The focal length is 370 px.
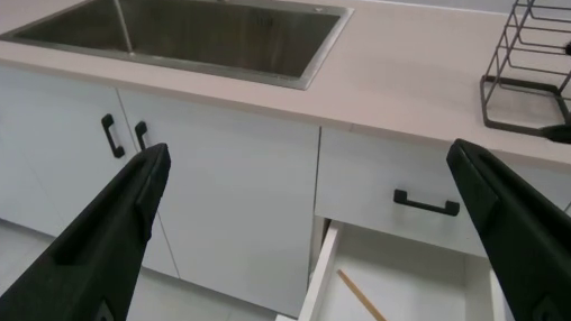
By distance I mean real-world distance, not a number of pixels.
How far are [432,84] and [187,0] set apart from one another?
67.1 centimetres

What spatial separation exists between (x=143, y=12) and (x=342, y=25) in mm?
563

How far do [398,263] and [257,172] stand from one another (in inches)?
15.44

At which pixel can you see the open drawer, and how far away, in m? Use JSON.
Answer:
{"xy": [315, 278], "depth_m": 0.648}

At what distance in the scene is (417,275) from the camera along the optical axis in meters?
0.794

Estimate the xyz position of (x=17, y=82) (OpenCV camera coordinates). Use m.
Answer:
(-0.536, -0.156, 0.744)

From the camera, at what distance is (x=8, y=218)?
115.5 cm

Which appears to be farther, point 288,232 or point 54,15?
point 54,15

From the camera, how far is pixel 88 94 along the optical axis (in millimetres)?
696

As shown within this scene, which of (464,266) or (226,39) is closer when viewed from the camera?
(464,266)

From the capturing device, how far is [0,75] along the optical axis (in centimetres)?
74.9

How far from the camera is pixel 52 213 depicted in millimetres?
1041

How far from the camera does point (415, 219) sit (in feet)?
2.068

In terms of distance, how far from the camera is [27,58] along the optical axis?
70.1cm

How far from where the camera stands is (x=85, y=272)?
7.6cm

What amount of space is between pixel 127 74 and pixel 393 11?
2.111 ft

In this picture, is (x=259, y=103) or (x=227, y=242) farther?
(x=227, y=242)

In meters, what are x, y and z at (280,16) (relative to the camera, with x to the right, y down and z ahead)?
(-0.012, -0.353, 0.920)

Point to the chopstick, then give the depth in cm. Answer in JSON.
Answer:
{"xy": [374, 312], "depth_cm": 73.2}
